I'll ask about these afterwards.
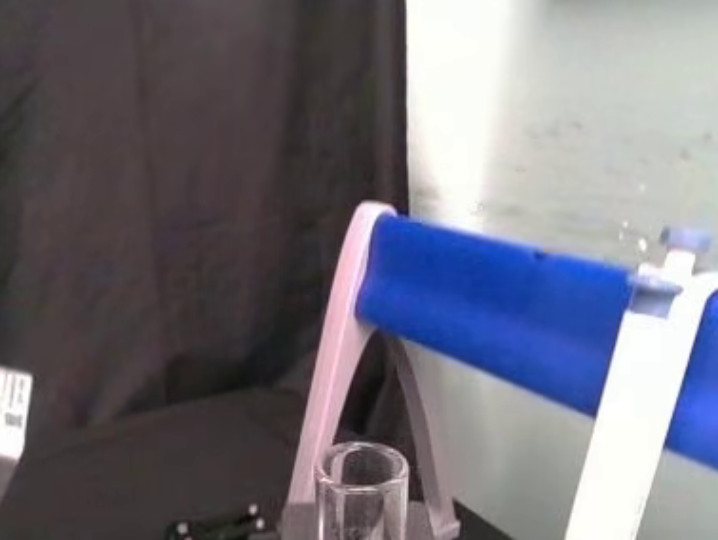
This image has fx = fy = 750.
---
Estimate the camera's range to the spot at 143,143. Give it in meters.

Approximately 0.731 meters.

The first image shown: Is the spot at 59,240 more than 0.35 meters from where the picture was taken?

Yes.

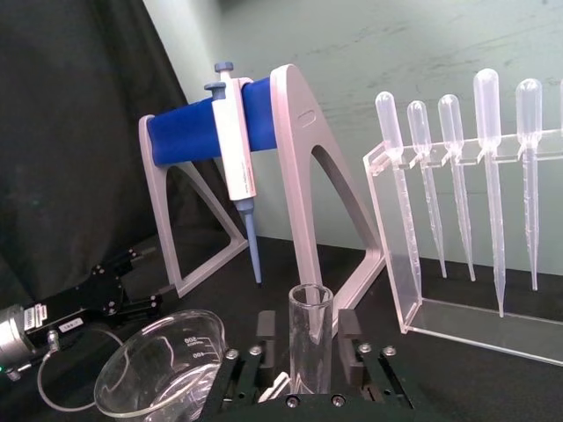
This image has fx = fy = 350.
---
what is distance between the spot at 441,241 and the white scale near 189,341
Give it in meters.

Approximately 0.236 meters.

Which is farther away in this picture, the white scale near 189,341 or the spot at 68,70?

The spot at 68,70.

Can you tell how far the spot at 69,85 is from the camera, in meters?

Approximately 0.730 meters.

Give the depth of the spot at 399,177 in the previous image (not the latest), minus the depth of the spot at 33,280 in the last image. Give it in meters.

0.204 meters.

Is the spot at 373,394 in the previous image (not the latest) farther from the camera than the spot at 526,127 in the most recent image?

Yes.

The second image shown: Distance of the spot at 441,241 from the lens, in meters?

Approximately 0.306 meters.

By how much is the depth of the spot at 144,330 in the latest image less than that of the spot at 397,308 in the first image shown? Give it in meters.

0.184 meters.

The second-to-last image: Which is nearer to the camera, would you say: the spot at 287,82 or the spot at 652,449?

The spot at 652,449.

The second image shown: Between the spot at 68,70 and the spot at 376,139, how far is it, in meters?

Approximately 0.672 meters.

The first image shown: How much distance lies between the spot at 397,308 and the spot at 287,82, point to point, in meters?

Approximately 0.421 meters.

